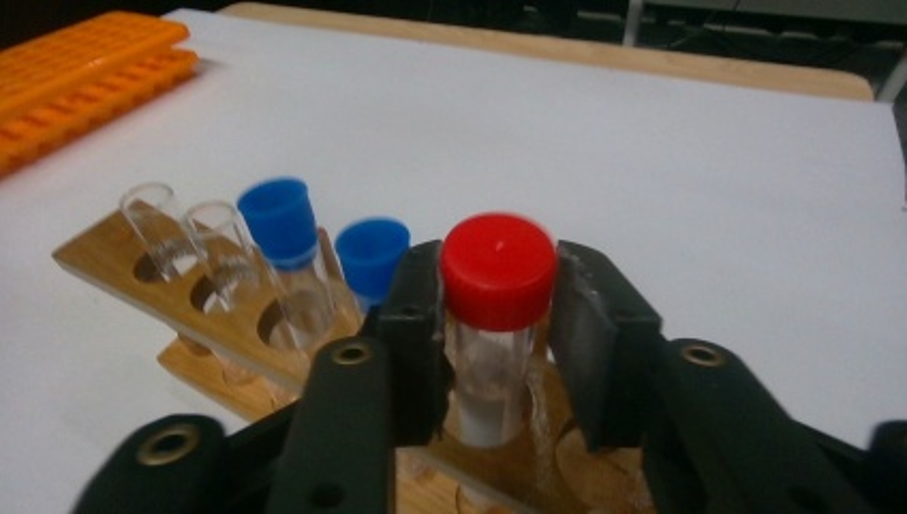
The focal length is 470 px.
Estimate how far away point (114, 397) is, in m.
0.221
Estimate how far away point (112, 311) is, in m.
0.259
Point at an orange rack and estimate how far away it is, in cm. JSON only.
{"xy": [86, 71], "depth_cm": 39.1}
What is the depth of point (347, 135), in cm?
36.8
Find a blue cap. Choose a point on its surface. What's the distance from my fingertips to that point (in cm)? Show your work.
Where the fingertips would meet: at (489, 283), depth ≈ 11.2 cm
Blue cap: at (274, 208), depth ≈ 11.1 cm
Ahead = object depth − fingertip depth = 11.1 − 11.2 = -0.1 cm
Right of the fingertips ≈ -5.1 cm
Down from the fingertips ≈ -1.8 cm
Distance = √(ahead² + right² + down²) = √((-0.1)² + (-5.1)² + (-1.8)²) = 5.4 cm
